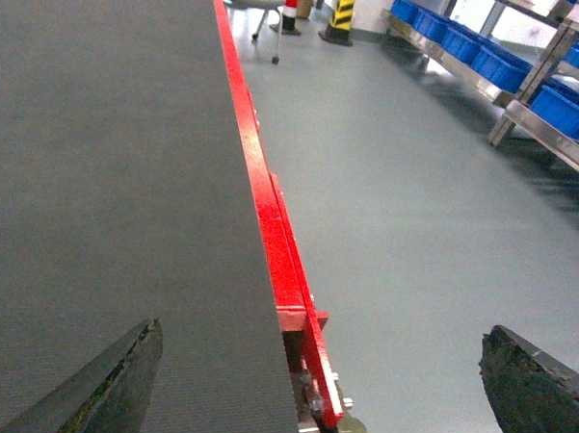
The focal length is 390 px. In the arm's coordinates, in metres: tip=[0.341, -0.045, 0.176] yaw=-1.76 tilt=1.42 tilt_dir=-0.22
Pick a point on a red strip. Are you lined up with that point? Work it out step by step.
Red strip: at (260, 213)
Where the gripper would land if it went straight down: below the picture
Error right in the picture ≈ 0.007 m
Error up in the picture ≈ 0.319 m
Picture right, in the arm's axes = (cos(yaw), sin(yaw)) = (cos(-1.76), sin(-1.76)) = (-0.188, -0.982)
Picture up, in the arm's axes = (-sin(yaw), cos(yaw)) = (0.982, -0.188)
Move = error right · picture right + error up · picture up = 0.007 · (-0.188, -0.982) + 0.319 · (0.982, -0.188) = (0.312, -0.067) m
Target = tip + move = (0.341, -0.045) + (0.312, -0.067) = (0.653, -0.112) m
Distance to move = √(0.312² + (-0.067)²) = 0.319 m
Lined up (within 0.02 m)? 0.319 ≥ 0.02, so no
